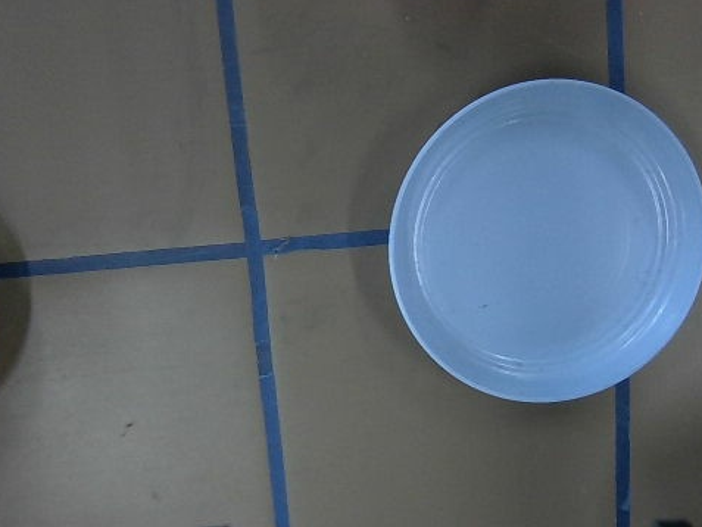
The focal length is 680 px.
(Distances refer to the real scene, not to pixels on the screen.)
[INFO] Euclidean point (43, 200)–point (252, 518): 25.1 cm
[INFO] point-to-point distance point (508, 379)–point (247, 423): 17.7 cm
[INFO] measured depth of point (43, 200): 44.3 cm
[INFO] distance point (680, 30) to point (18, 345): 47.1 cm
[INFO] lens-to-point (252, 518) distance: 47.1 cm
